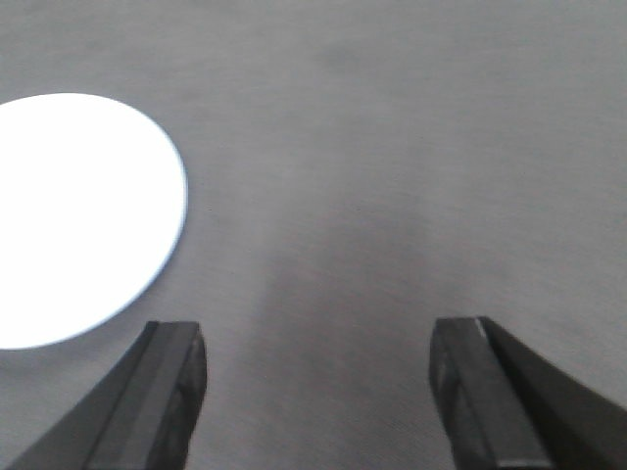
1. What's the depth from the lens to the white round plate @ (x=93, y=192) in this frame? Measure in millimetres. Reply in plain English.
337 mm from the camera.
